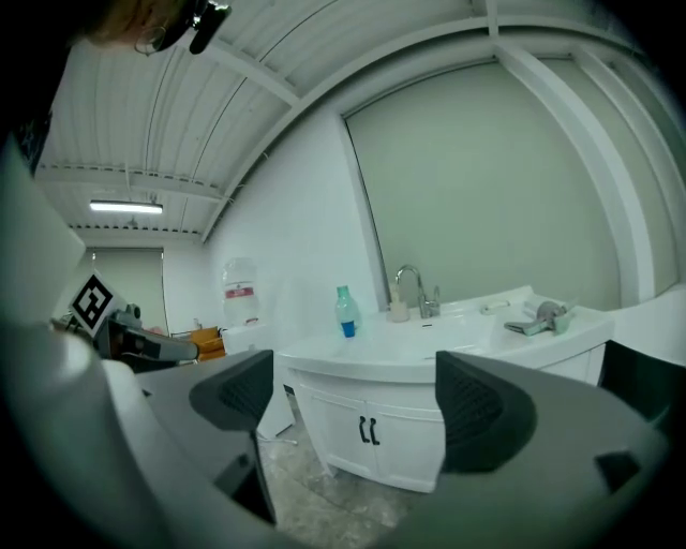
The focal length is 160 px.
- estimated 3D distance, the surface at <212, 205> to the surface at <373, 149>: 3.08 m
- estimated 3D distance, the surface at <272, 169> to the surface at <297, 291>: 1.41 m
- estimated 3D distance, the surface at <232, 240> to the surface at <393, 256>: 2.44 m
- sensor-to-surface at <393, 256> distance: 0.99 m
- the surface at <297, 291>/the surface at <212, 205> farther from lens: The surface at <212, 205>
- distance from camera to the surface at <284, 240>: 1.38 m
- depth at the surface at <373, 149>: 1.07 m
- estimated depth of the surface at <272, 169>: 1.57 m
